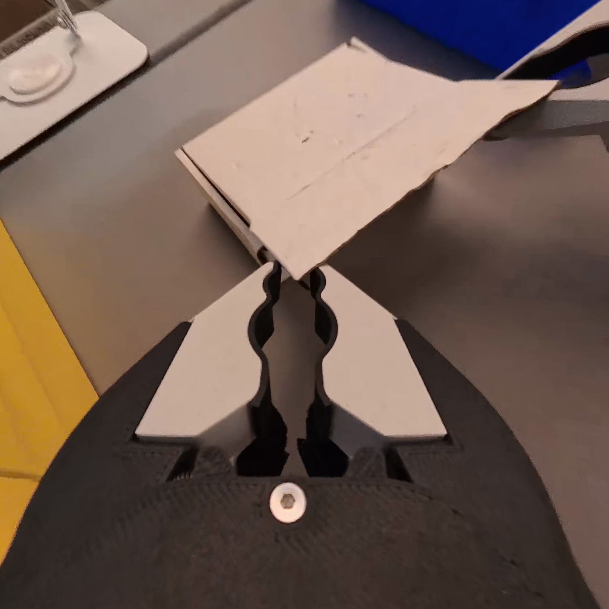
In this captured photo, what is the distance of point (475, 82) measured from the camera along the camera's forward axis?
0.522 feet

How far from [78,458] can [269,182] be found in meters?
0.142

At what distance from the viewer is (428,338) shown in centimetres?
19.8

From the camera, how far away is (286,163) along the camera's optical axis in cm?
16.6

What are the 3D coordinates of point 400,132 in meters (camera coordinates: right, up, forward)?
(0.050, 0.090, 0.155)

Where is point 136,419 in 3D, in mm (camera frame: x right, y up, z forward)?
(-37, -25, 68)

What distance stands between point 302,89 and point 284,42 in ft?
0.595

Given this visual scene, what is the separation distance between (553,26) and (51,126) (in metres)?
0.459

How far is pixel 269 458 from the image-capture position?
18.6cm

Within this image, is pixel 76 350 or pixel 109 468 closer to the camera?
pixel 109 468

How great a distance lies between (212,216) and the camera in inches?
9.77

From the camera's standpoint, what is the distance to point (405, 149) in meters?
0.148

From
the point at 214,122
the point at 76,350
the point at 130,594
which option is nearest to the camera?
the point at 130,594

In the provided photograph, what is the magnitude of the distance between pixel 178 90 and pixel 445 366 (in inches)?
14.52

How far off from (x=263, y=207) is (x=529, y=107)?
0.131 m

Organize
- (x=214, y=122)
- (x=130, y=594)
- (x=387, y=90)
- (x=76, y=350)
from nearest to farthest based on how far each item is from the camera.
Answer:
(x=130, y=594), (x=387, y=90), (x=76, y=350), (x=214, y=122)

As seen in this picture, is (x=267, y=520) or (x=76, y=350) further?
(x=76, y=350)

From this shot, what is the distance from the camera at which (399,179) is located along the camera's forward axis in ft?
0.457

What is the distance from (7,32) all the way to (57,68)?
95.93 inches

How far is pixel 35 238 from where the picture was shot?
0.857 feet

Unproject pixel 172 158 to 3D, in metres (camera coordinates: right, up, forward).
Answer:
(-0.123, 0.137, 0.275)

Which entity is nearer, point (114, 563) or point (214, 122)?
point (114, 563)

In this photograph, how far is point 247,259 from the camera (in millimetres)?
231
